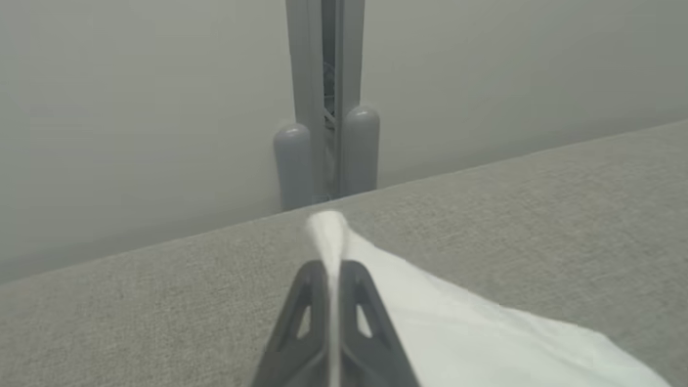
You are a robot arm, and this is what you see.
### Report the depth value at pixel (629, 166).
250mm.

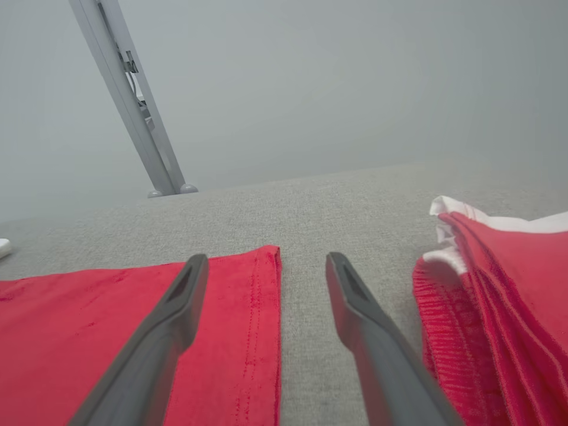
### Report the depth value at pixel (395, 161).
612mm.

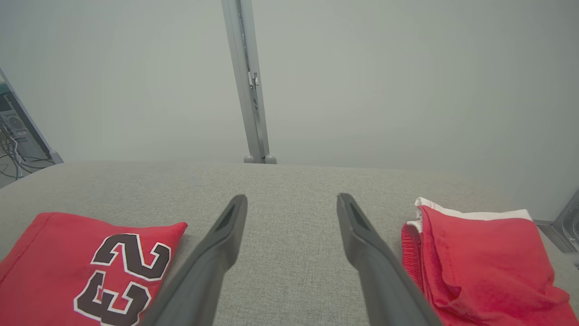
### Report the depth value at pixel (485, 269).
197mm.

